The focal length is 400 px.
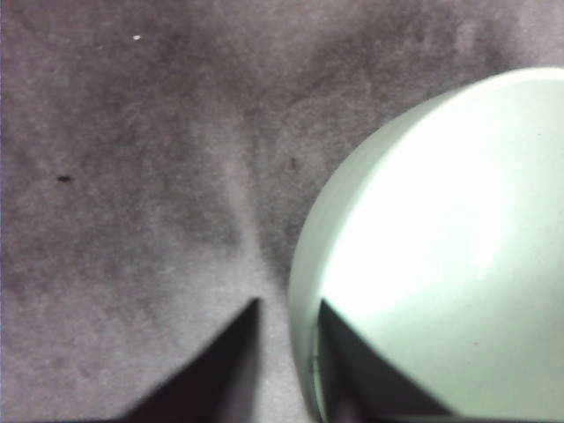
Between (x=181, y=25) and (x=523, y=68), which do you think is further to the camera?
(x=523, y=68)

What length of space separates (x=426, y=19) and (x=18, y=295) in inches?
6.64

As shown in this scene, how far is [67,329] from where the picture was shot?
0.13 m

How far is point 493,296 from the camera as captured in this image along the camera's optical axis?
162 mm

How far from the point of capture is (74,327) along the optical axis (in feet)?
0.44

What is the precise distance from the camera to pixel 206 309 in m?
0.15

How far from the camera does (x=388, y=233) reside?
144mm

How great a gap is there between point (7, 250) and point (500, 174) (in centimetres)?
16.7

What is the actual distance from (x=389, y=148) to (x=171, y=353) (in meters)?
0.11

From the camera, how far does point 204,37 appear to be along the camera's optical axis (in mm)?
127

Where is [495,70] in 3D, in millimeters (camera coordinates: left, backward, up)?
(-84, -163, 57)

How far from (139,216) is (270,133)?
0.05 meters

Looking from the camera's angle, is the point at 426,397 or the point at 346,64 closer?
the point at 426,397

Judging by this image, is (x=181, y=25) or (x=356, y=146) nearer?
(x=181, y=25)

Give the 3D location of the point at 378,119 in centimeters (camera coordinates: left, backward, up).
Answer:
(-3.4, -15.2, 3.5)

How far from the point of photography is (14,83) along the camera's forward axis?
114mm

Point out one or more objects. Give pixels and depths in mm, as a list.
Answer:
- bowl (440,219): 151 mm

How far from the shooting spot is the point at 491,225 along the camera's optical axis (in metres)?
0.16
